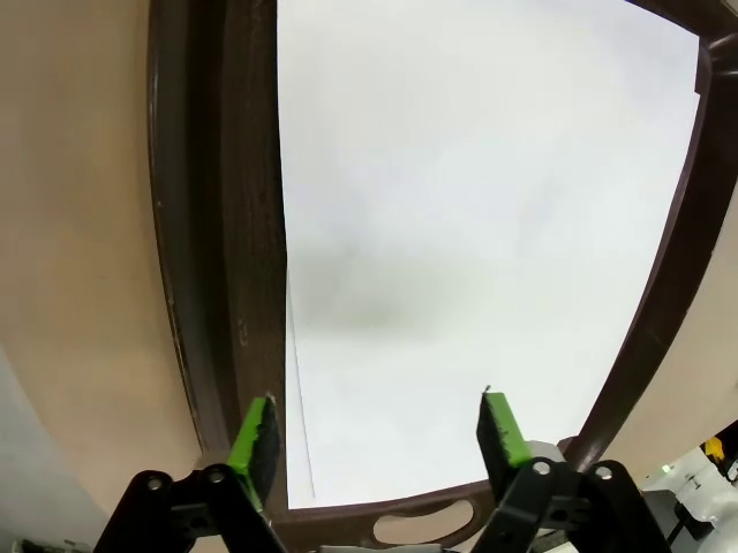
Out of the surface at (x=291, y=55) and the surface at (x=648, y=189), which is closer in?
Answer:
the surface at (x=291, y=55)
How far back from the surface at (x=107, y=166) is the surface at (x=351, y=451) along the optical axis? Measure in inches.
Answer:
about 4.0 inches
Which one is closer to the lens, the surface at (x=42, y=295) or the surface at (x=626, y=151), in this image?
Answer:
the surface at (x=42, y=295)
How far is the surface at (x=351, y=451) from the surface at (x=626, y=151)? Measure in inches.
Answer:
about 8.7 inches
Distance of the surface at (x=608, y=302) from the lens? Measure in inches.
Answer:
about 8.7 inches
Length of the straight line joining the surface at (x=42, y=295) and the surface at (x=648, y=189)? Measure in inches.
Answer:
about 11.9 inches
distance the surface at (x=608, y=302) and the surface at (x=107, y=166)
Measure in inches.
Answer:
about 10.3 inches
